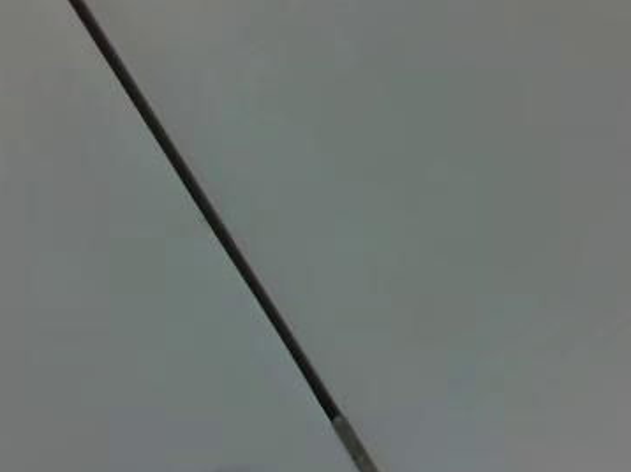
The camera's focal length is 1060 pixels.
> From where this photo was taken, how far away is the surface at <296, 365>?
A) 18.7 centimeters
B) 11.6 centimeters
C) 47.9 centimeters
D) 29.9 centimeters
D
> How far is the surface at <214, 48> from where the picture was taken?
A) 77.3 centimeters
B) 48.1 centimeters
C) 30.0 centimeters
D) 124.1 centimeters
C
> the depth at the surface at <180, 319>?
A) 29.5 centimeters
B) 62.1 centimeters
A
